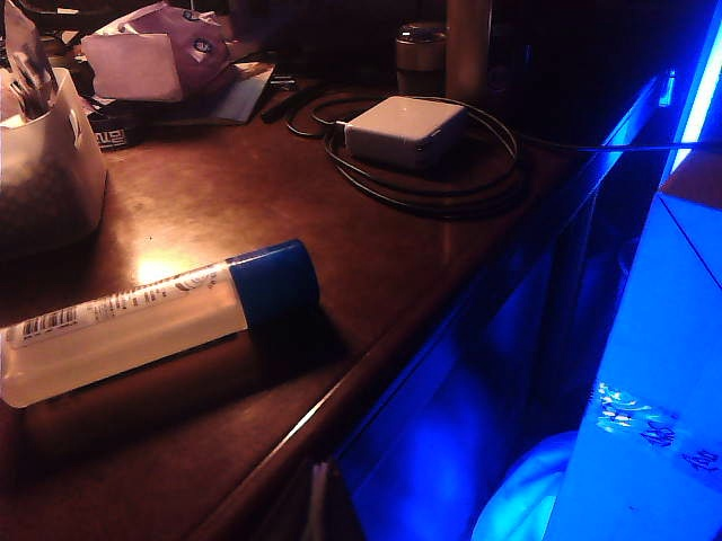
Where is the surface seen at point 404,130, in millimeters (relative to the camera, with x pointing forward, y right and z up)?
(409, 29, 111)

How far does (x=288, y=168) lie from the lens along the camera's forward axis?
43.0 cm

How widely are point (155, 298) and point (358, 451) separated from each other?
12.0 centimetres

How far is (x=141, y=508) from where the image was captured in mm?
199

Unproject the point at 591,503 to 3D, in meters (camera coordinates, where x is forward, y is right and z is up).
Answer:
(0.468, 0.203, -0.213)

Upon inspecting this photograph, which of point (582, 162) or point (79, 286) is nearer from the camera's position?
point (79, 286)

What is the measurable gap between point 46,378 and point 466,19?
0.404 m

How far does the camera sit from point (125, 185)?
0.425 meters

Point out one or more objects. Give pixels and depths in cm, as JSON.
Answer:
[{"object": "liquid glue", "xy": [147, 327], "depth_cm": 24.1}, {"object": "tabletop", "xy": [282, 192], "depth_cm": 39.7}, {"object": "dark packet", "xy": [113, 138], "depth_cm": 50.2}, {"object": "translucent box", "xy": [45, 169], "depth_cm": 33.0}]

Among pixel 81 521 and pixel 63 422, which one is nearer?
pixel 81 521

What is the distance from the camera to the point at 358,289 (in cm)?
29.7

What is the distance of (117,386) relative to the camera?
0.249m

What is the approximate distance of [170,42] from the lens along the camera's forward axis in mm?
497

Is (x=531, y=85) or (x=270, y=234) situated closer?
(x=270, y=234)

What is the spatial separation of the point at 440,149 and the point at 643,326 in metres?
0.195

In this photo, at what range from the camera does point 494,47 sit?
17.50 inches

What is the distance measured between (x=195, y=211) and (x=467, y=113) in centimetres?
23.9

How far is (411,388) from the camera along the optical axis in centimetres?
27.0
